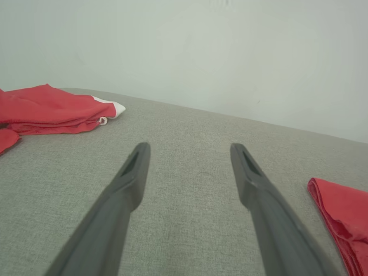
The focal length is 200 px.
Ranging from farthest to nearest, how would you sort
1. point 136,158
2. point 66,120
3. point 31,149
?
point 66,120, point 31,149, point 136,158

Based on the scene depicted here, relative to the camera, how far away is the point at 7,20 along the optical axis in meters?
0.549

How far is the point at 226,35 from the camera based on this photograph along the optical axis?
55.8cm

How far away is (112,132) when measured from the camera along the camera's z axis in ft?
1.020

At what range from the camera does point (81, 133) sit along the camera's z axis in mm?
298

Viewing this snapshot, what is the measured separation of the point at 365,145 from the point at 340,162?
0.206 metres

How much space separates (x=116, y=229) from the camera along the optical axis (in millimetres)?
66

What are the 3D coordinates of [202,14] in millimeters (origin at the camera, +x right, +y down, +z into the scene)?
(52, -333, 535)

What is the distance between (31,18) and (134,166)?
709 mm

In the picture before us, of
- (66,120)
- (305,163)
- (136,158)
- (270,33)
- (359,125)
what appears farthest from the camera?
(359,125)

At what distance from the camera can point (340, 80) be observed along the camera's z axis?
0.606 m

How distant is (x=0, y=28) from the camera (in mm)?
559

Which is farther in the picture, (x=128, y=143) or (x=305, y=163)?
(x=305, y=163)

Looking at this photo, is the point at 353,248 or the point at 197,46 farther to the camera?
the point at 197,46

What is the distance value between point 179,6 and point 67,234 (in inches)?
22.46

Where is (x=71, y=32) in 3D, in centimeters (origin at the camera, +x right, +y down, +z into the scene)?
(-32.4, -30.4, 56.2)

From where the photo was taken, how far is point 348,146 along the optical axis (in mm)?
441

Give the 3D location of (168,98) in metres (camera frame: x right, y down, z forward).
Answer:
(-0.050, -0.129, 0.649)

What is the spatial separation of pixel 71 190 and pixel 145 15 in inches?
20.11

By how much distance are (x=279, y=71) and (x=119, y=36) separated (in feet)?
1.583

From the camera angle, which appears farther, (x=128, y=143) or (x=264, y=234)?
(x=128, y=143)

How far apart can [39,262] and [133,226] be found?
8.2cm

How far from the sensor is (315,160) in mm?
351
